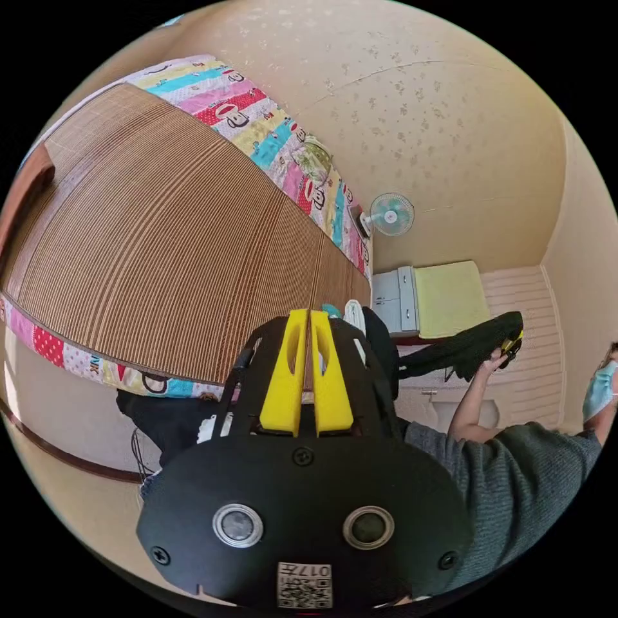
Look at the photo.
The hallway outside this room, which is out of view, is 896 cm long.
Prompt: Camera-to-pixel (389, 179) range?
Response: 120.4 centimeters.

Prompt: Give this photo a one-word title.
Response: Bedroom

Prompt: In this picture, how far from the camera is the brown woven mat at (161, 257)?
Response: 33.5 centimeters.

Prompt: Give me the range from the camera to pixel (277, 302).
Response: 62.4 centimeters.

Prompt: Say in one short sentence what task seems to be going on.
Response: Someone seems to be handling dark clothing beside a bed using a hand-held gripper.

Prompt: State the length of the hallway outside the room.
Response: 896 cm

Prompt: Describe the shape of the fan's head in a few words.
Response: Round, like a disc

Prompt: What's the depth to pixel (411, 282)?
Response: 213.2 centimeters.

